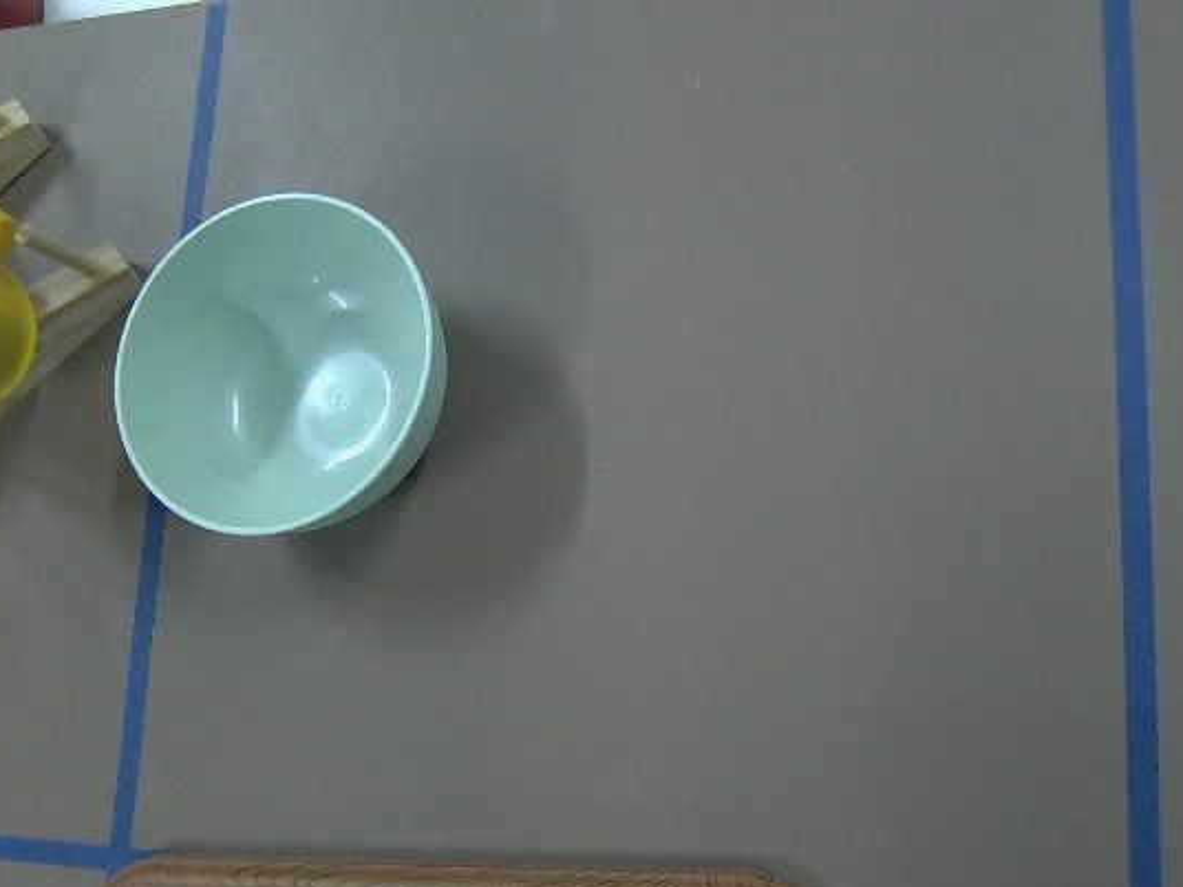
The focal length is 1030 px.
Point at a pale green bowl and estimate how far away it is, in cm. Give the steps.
Location: (281, 358)
Endpoints: (280, 195), (280, 530)
Apparent size = 530 − 195 = 335 px
Physical size ≈ 13.2 cm
Depth = focal length × physical size / apparent size = 1030 × 13.2 / 335 = 40.6 cm
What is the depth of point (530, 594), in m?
0.409
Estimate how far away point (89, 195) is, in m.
0.493
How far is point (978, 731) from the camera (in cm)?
36.3
